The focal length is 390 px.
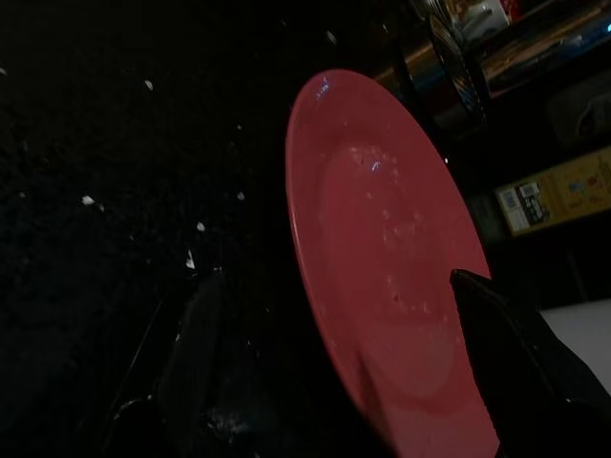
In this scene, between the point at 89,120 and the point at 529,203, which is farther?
the point at 529,203

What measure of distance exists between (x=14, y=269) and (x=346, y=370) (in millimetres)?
97

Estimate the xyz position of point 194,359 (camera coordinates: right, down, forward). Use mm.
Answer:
(-23, 28, 80)

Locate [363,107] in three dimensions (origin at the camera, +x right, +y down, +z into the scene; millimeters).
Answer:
(34, -68, 227)

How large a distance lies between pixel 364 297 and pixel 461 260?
13.1 cm

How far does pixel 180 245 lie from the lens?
11.7 cm

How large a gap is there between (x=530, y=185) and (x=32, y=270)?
496mm

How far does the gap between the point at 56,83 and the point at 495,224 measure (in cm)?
45.2

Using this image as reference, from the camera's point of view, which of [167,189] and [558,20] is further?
[558,20]

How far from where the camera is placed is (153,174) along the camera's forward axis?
0.12m

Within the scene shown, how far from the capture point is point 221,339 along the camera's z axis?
11.5 cm

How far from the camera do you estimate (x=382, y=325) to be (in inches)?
7.18

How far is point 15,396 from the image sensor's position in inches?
2.96

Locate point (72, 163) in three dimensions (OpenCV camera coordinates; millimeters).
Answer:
(-61, -15, 101)

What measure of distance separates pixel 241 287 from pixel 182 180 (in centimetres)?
4.0

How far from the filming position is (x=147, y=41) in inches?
5.29

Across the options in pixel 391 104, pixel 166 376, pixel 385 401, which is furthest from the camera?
pixel 391 104

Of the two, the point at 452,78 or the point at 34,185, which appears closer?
the point at 34,185

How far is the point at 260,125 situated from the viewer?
0.17 meters

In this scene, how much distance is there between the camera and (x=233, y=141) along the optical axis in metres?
0.15

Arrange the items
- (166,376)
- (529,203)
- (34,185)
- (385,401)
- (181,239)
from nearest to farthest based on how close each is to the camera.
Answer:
(166,376), (34,185), (181,239), (385,401), (529,203)

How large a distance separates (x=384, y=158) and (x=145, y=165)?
164 millimetres

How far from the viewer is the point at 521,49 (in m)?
0.40
